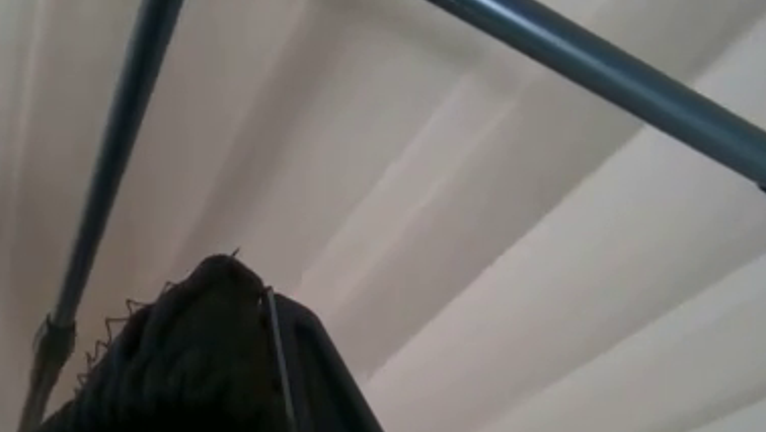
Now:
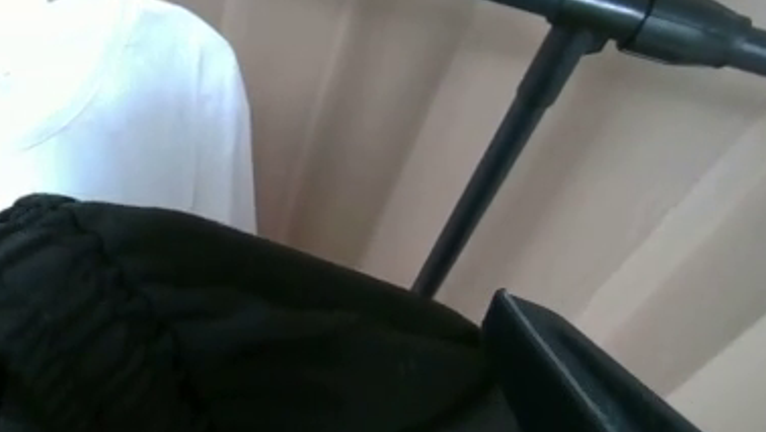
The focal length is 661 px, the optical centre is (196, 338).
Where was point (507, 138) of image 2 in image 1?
[148, 31]
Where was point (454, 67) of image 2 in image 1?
out of view
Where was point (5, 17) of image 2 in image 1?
out of view
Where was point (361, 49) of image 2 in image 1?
out of view
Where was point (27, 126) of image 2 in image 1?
out of view
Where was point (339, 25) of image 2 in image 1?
out of view
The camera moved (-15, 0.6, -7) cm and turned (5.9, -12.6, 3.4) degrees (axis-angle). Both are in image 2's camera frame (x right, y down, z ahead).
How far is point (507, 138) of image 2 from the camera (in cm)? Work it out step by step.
Same point in image 1: (148, 31)
Lens distortion: small
Without the rotation = (148, 31) rotated by (-5.9, 12.6, -3.4) degrees = (278, 108)
Parallax in x = 278 − 507 = -229 px
Pixels from centre = 278 − 196 = 82 px
Depth = (focal length × move right − pixels from centre × move ahead) / parallax = (661 × (-15) − 82 × (-7)) / (-229) = (-9915 − (-574)) / (-229) = -9341 / (-229) = 40.8 cm
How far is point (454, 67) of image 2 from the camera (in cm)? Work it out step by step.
Same point in image 1: out of view, so can't triangulate
Estimated depth ≈ 58.0 cm
